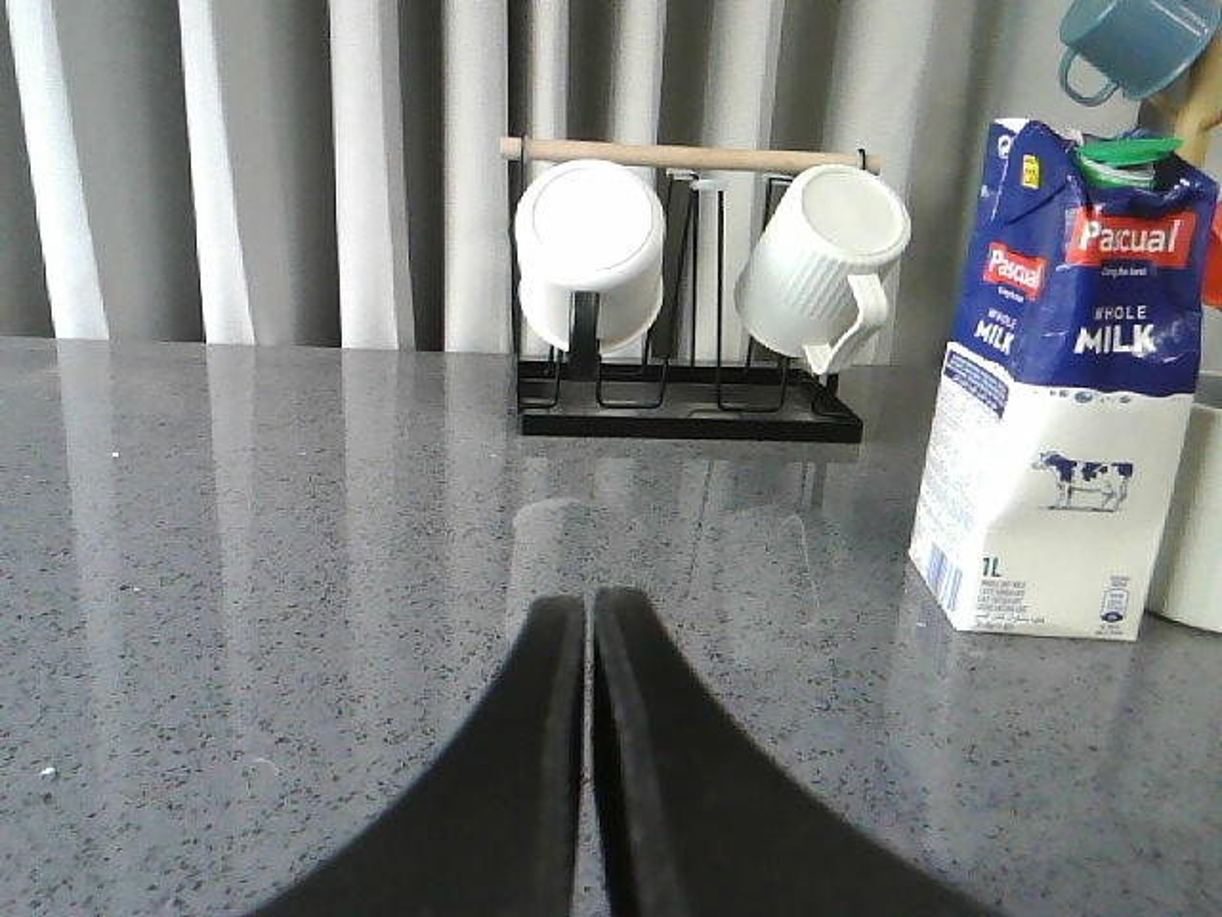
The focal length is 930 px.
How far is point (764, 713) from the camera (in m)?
0.33
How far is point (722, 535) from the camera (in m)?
0.47
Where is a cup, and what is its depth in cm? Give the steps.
Position in the image: (808, 295)
Edges: (782, 353), (877, 178)
Size in pixels = sqrt((877 - 782)**2 + (353 - 178)**2) = 199 px
Physical size ~ 11.8 cm
Distance = focal length * physical size / size in pixels = 930 * 11.8 / 199 = 55.1 cm
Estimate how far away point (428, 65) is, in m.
0.73
